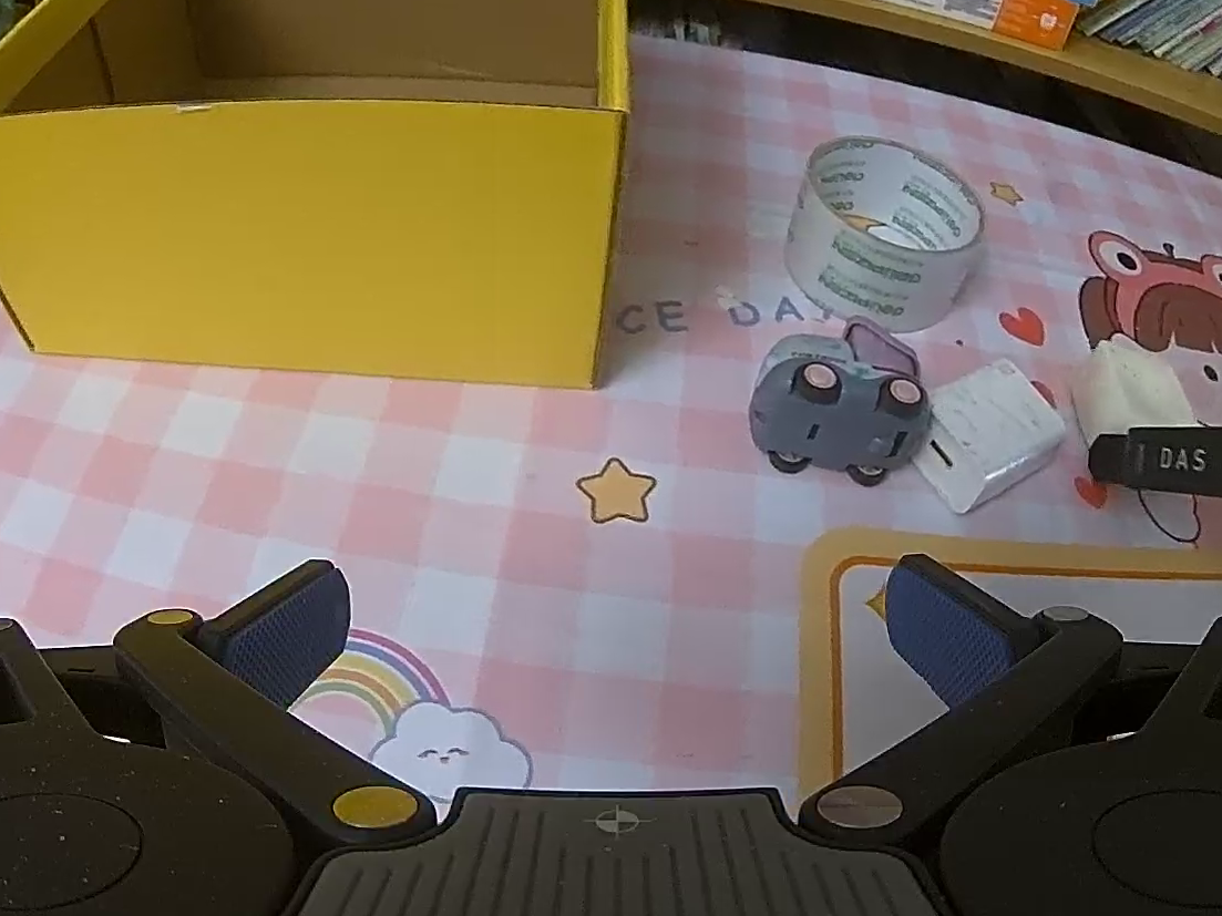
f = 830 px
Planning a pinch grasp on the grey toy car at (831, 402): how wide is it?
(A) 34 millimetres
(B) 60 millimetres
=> (B)
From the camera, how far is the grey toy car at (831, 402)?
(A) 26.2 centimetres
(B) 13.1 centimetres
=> (A)
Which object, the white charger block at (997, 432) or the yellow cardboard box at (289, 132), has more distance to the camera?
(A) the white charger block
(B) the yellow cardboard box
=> (A)
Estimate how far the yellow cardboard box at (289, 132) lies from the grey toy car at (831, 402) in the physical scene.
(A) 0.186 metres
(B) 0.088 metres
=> (A)
